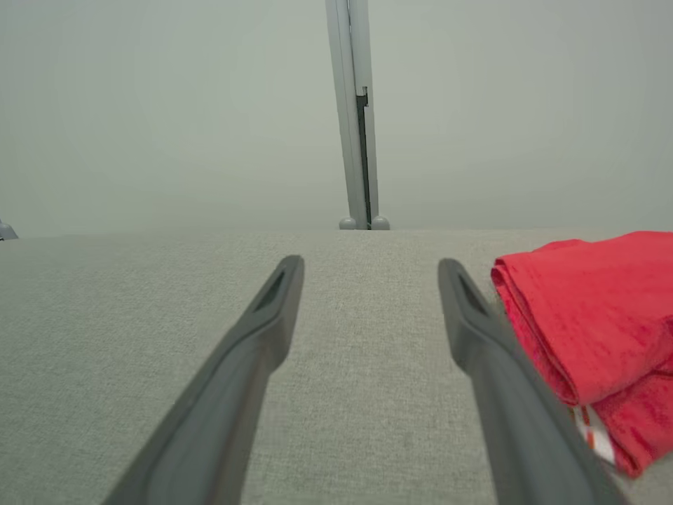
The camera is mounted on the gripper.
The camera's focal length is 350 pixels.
distance from camera to the garment at pixel (x=643, y=330): 16 cm
distance from camera to the spot at pixel (x=470, y=210): 69 cm
distance from camera to the spot at pixel (x=369, y=243): 41 cm
distance from camera to the spot at pixel (x=12, y=306): 37 cm
distance from camera to the spot at pixel (x=505, y=62): 55 cm
distance from camera to the spot at pixel (x=656, y=396): 16 cm
camera-to-spot at pixel (x=116, y=174) distance: 82 cm
